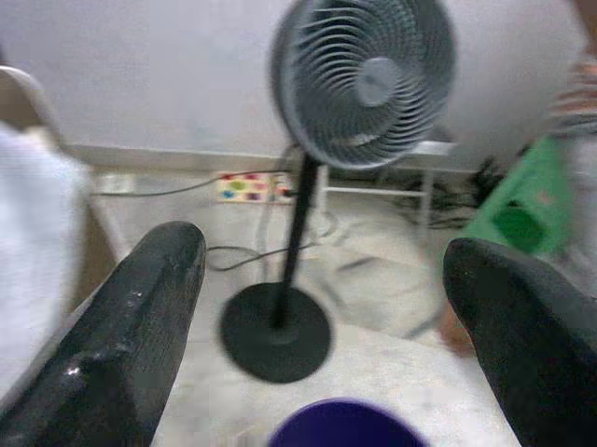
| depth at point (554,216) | 90.0 centimetres. |
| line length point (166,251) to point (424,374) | 98.2 centimetres. |
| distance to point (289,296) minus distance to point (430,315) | -21.3 centimetres. |
